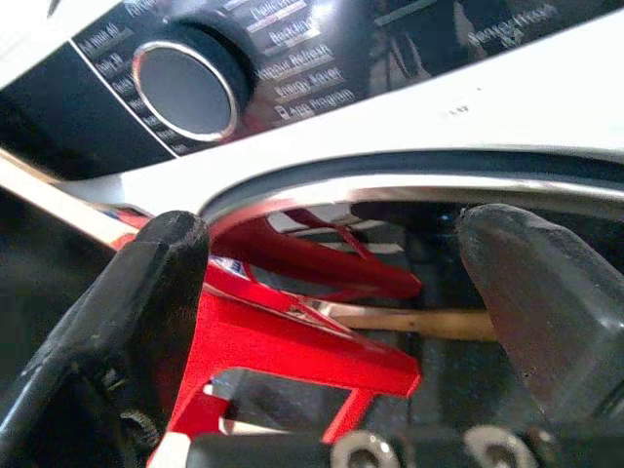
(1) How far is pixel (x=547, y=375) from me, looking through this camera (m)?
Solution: About 0.071 meters.
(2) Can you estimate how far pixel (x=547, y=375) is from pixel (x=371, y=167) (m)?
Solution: About 0.121 meters.
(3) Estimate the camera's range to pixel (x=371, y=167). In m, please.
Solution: About 0.178 meters.
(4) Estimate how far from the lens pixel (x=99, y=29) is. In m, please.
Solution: About 0.164 meters.
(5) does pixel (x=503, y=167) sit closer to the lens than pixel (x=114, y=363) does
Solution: No.
